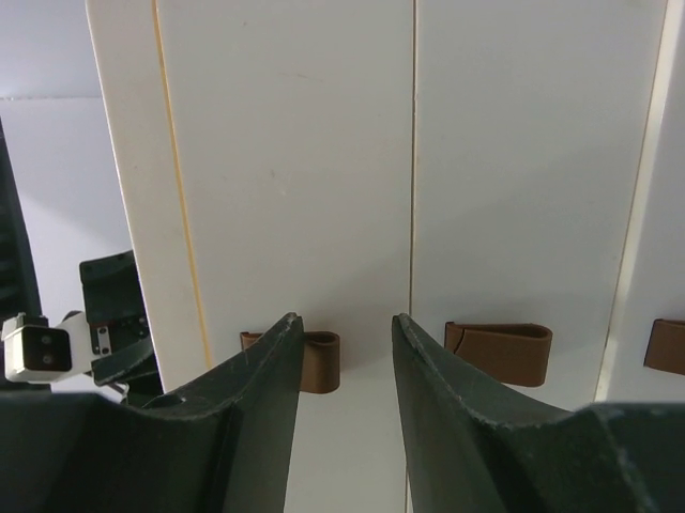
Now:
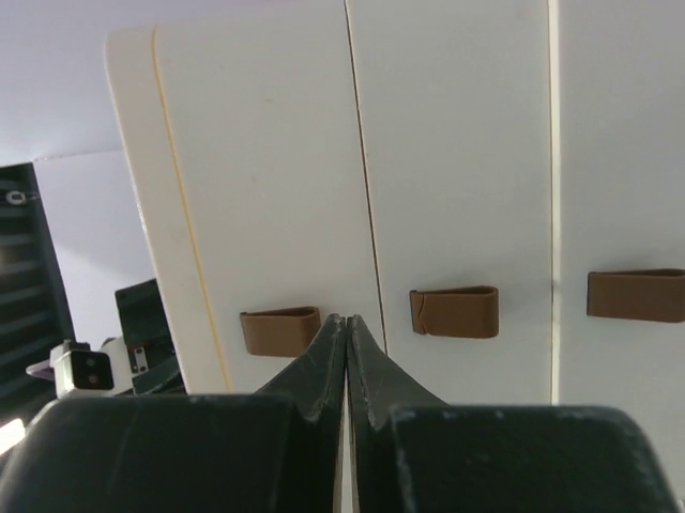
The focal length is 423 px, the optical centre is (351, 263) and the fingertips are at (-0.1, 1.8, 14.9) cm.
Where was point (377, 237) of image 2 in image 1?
[416, 258]
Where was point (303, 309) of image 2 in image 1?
[319, 334]
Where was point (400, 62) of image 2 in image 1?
[477, 42]
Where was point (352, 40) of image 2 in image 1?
[418, 11]
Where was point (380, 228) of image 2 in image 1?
[421, 246]
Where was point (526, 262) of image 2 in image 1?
[585, 301]
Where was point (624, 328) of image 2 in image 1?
[682, 383]
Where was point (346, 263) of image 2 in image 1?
[374, 284]
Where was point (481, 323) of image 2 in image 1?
[527, 369]
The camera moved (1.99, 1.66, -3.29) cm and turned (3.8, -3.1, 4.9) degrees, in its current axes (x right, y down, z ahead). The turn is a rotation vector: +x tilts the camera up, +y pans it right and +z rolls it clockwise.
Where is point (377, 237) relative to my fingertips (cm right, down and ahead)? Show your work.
Match in image 1: (416, 258)
Lens distortion: small
With the camera's turn undone = (416, 258) rotated by (-3.8, 3.1, -4.9) degrees = (440, 280)
Disparity in x = 440 - 377 = 63 px
Pixels from centre = 440 - 351 = 89 px
Depth = (focal length * move right - pixels from centre * move ahead) / disparity = (423 * 1.99 - 89 * (-3.29)) / 63 = (841.77 - (-292.81)) / 63 = 1134.58 / 63 = 18.0 cm
Right of the camera = (x - centre x) * depth / focal length = (377 - 351) * 18.0 / 423 = 1.1 cm
Down from the camera = (y - centre y) * depth / focal length = (237 - 263) * 18.0 / 423 = -1.1 cm
From the fingertips = (right, down, depth) - fingertips = (1.1, -1.1, 18.0) - (-0.1, 1.8, 14.9) = (1.2, -2.9, 3.1) cm
Would closing now pinch that exact spot? no
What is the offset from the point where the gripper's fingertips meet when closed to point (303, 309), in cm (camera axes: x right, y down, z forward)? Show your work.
Match in image 1: (319, 334)
Lens distortion: small
With the camera's turn undone = (319, 334) rotated by (-3.8, 3.1, -4.9) degrees = (349, 365)
Disparity in y = 365 - 309 = 56 px
Pixels from centre = 365 - 263 = 102 px
Depth = (focal length * move down - pixels from centre * move ahead) / disparity = (423 * 1.66 - 102 * (-3.29)) / 56 = (702.18 - (-335.58)) / 56 = 1037.76 / 56 = 18.5 cm
Right of the camera = (x - centre x) * depth / focal length = (303 - 351) * 18.5 / 423 = -2.1 cm
Down from the camera = (y - centre y) * depth / focal length = (309 - 263) * 18.5 / 423 = 2.0 cm
From the fingertips = (right, down, depth) - fingertips = (-2.1, 2.0, 18.5) - (-0.1, 1.8, 14.9) = (-2.0, 0.2, 3.6) cm
Would closing now pinch that exact spot? no
